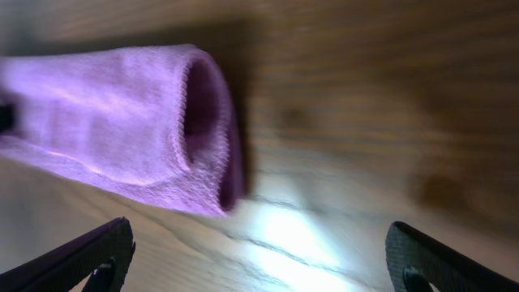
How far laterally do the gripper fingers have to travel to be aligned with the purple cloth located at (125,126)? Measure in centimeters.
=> 7.6 cm to the left, approximately.
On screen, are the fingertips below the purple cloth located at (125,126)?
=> Yes.
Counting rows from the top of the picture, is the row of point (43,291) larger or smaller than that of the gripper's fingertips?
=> The row number is larger for point (43,291).
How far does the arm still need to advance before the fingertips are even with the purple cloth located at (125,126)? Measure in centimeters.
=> 6.8 cm from the fingertips.
